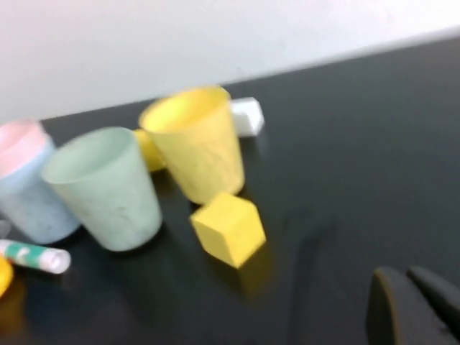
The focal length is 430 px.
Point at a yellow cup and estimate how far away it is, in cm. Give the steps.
Location: (206, 152)
Edges: (163, 157), (236, 134)
Size in the image = √((236 - 163)² + (157 - 134)²) = 77 px
True size ≈ 6.3 cm
Depth = focal length · true size / size in the image = 430 · 6.3 / 77 = 35.2 cm
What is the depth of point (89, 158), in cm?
36.8
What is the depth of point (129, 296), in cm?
31.2
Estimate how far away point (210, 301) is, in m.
0.289
